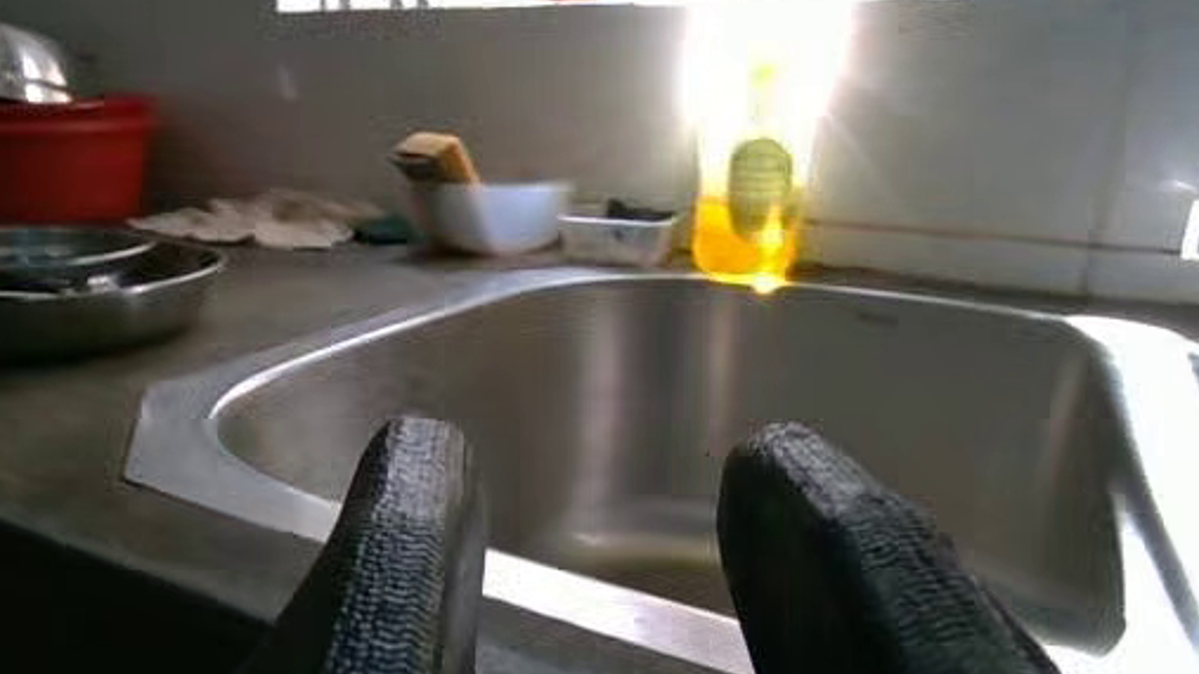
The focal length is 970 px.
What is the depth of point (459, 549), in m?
0.077
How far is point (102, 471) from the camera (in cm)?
31.0
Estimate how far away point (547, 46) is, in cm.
78.0
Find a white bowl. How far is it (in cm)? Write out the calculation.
Pixel: (464, 216)
Edges: (413, 221), (557, 216)
Size in the image = sqrt((557 - 413)^2 + (221 - 216)^2) = 144 px
True size ≈ 11.0 cm
Distance = focal length * true size / size in the image = 970 * 11.0 / 144 = 74.1 cm
